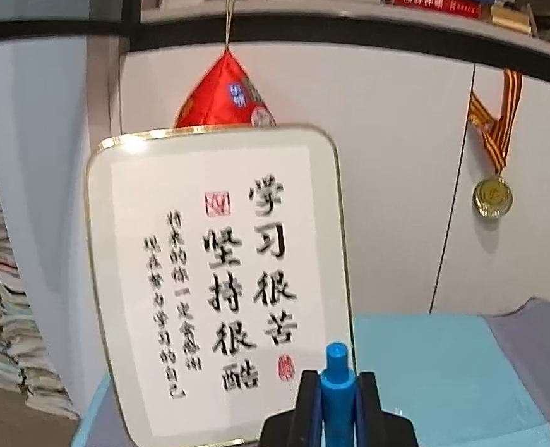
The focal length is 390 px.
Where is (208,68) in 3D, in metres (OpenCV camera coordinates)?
(-0.100, -0.222, 0.519)

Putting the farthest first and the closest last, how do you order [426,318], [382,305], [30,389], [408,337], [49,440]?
1. [30,389]
2. [49,440]
3. [382,305]
4. [426,318]
5. [408,337]

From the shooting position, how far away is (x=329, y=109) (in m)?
0.527

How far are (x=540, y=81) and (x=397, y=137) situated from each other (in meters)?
0.252

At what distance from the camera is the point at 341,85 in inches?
20.17

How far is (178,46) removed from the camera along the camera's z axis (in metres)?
0.534

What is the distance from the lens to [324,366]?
290mm

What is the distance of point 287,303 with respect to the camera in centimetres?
28.8

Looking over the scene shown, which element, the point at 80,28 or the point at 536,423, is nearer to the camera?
the point at 536,423

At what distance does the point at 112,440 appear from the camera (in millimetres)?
271

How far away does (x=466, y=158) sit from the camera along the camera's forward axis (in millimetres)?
525

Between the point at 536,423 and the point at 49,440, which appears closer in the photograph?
the point at 536,423

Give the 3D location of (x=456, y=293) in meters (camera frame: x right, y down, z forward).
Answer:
(0.313, 0.116, 0.611)

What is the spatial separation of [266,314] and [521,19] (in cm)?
63.3

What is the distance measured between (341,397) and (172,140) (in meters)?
0.229

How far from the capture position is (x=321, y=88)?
0.517 meters

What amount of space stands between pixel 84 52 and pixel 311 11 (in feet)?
1.057

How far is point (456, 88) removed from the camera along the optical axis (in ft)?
1.613

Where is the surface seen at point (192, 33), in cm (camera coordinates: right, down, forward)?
(-13.3, -28.8, 52.8)

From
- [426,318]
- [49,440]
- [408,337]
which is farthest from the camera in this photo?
[49,440]

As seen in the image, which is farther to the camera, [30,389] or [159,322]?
[30,389]

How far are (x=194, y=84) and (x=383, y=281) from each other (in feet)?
1.418

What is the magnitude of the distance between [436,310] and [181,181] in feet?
1.739
